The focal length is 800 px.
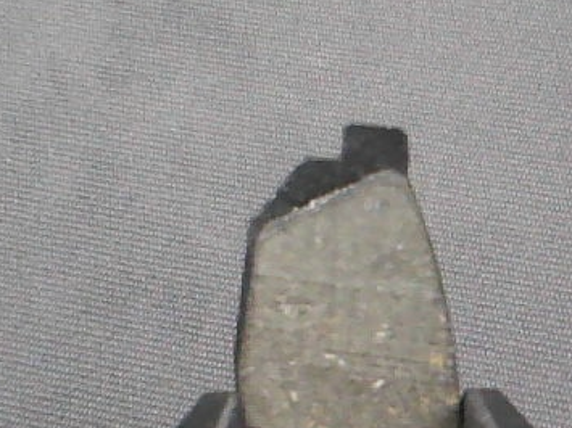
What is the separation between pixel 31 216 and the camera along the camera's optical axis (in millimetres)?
262

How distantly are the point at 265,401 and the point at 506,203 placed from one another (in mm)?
154

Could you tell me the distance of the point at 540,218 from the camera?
0.803 ft

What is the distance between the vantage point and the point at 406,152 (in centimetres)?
13.1

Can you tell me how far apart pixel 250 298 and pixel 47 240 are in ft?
0.52

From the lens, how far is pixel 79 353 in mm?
246

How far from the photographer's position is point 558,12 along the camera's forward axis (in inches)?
10.60

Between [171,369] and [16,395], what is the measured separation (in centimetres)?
4.6

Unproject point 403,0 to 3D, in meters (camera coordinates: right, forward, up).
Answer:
(0.040, 0.275, 0.073)

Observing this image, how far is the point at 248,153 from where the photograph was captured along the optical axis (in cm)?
26.1

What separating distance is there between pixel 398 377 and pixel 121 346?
0.484 feet

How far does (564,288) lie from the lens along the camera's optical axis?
236mm

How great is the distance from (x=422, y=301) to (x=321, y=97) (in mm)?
159

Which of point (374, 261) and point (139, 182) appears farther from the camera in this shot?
point (139, 182)

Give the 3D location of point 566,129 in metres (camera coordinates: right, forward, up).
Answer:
(0.091, 0.254, 0.028)

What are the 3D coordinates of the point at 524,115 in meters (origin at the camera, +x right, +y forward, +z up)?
(0.078, 0.257, 0.032)

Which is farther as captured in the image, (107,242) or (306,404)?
(107,242)

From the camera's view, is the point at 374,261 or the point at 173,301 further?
the point at 173,301

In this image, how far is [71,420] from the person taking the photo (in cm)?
23.9

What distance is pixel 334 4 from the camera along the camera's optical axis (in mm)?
278
